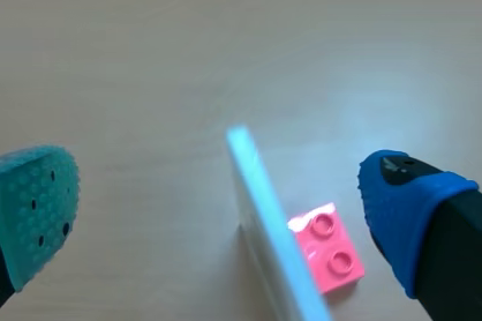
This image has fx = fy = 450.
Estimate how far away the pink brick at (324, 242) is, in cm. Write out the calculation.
Actual size: about 3.5 cm
Edge pixels: (310, 212), (344, 285)
Size in the image = sqrt((344 - 310)^2 + (285 - 212)^2) = 81 px
Depth = focal length * actual size / size in the image = 450 * 3.5 / 81 = 19.4 cm
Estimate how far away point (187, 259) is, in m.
0.208
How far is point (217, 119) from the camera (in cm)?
23.8
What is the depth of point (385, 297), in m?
0.202
